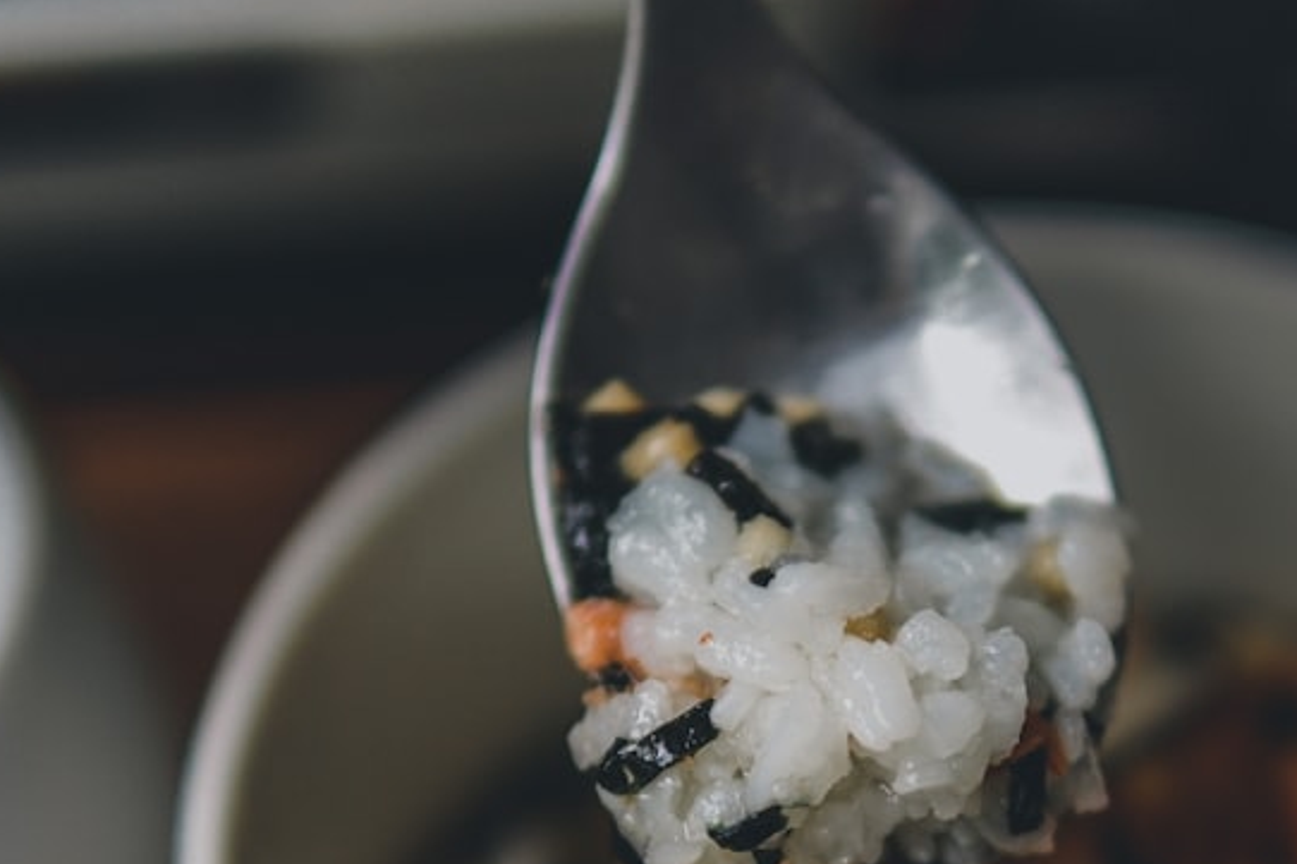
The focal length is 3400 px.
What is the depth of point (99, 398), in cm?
35.0
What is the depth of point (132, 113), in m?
0.335
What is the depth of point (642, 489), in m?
0.243
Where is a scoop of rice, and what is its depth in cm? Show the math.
Pixel: (831, 649)
Edge pixels: (582, 597), (1099, 707)
Size in pixels = sqrt((1099 - 582)^2 + (707 - 597)^2) = 529 px
True size: about 3.7 cm
Depth = focal length * true size / size in pixels = 3400 * 3.7 / 529 = 23.8 cm
